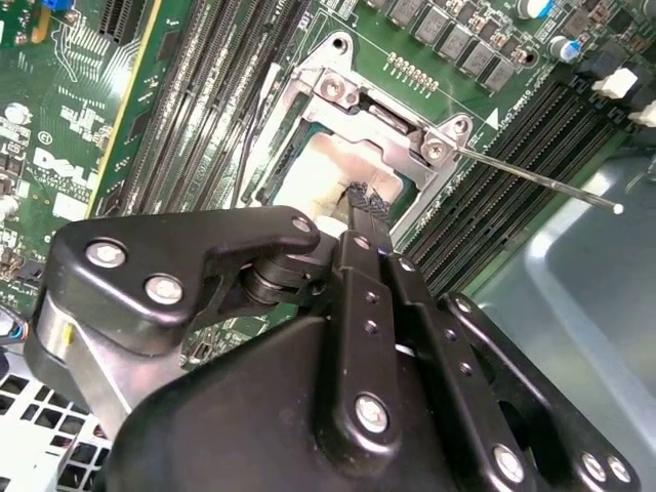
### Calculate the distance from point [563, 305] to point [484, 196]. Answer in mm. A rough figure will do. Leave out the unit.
54

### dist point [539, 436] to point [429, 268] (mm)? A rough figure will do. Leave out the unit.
110

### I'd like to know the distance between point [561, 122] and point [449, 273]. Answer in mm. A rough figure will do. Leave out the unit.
79

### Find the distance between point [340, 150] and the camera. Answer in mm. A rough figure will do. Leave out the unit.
156

